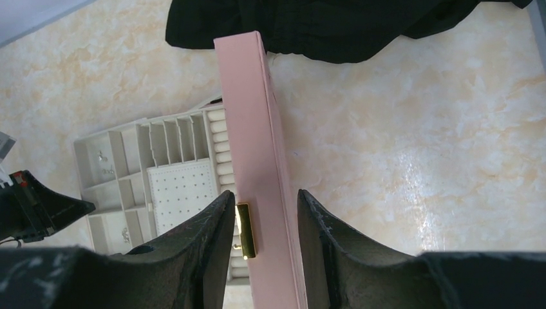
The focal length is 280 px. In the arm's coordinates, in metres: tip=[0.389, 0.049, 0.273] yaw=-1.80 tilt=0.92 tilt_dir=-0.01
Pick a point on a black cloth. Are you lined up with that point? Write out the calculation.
Black cloth: pixel (336, 31)
Spot straight below the gripper: (270, 192)
Offset right in the image ≈ 0.029 m
Offset up in the image ≈ 0.169 m
Image right, in the arm's axes = (cos(yaw), sin(yaw)) = (cos(-1.80), sin(-1.80)) = (-0.227, -0.974)
Image up, in the arm's axes = (-sin(yaw), cos(yaw)) = (0.974, -0.227)
Move = offset right · image right + offset up · image up = 0.029 · (-0.227, -0.974) + 0.169 · (0.974, -0.227) = (0.158, -0.067) m
New position = tip + move = (0.389, 0.049) + (0.158, -0.067) = (0.547, -0.018) m
Distance to move = √(0.158² + (-0.067)²) = 0.172 m
Lined up (within 0.02 m)? 0.172 ≥ 0.02, so no
